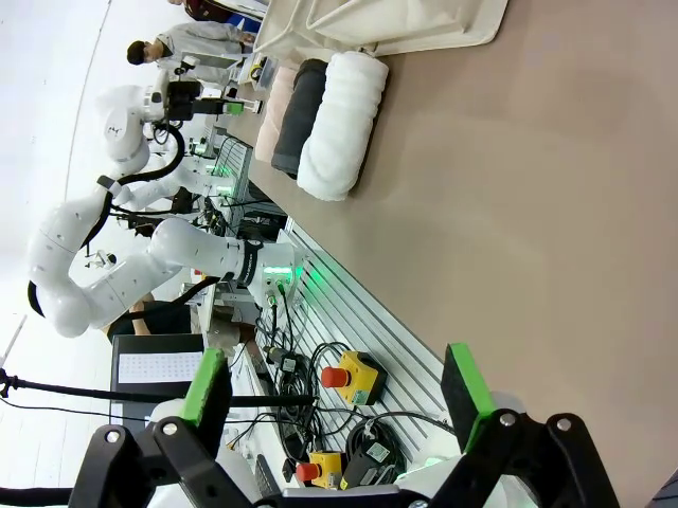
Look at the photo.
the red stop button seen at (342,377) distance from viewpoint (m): 0.655
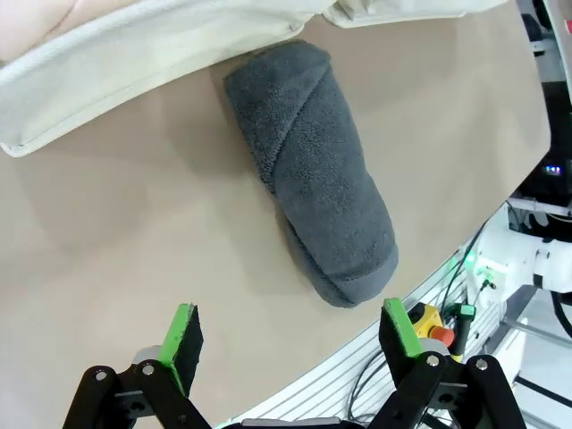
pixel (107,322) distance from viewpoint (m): 0.231
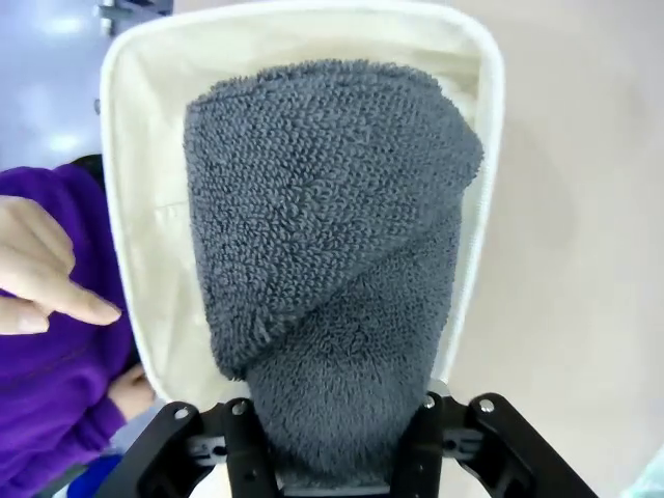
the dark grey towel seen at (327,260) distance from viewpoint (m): 0.085
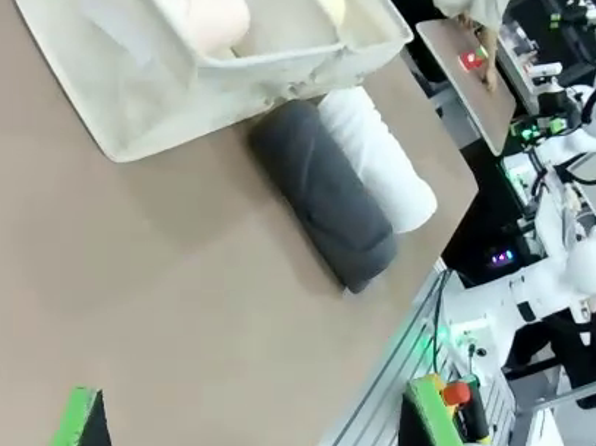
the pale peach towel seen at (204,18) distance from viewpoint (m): 0.501
